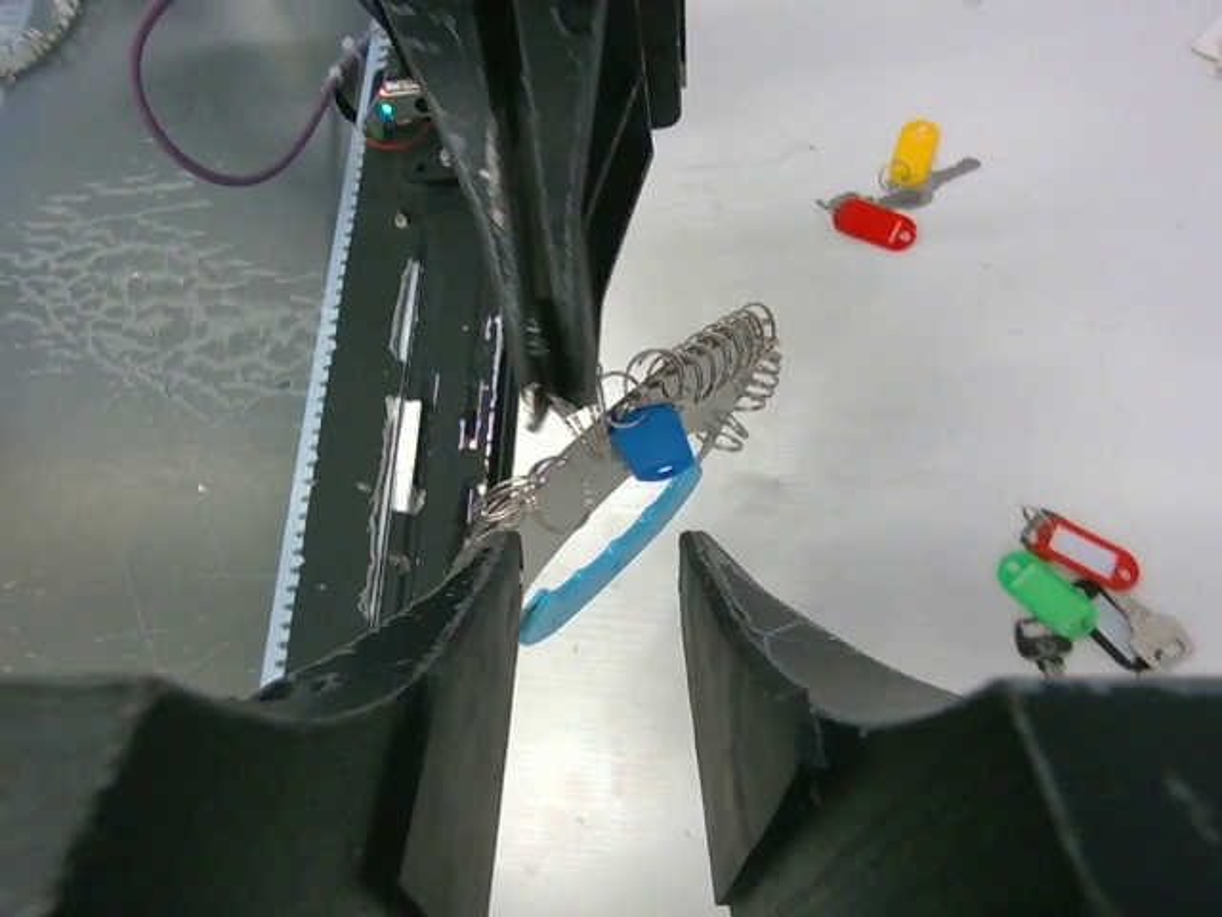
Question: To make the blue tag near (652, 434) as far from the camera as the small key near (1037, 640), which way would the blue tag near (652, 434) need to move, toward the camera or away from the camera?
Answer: away from the camera

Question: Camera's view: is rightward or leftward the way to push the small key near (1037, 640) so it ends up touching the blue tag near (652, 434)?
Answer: leftward

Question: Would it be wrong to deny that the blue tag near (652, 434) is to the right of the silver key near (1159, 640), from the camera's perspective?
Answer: no

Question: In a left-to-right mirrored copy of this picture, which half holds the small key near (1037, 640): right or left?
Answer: left

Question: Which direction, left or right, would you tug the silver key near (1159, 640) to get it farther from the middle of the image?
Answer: right

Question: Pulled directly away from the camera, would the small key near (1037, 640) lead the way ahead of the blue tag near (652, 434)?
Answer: yes

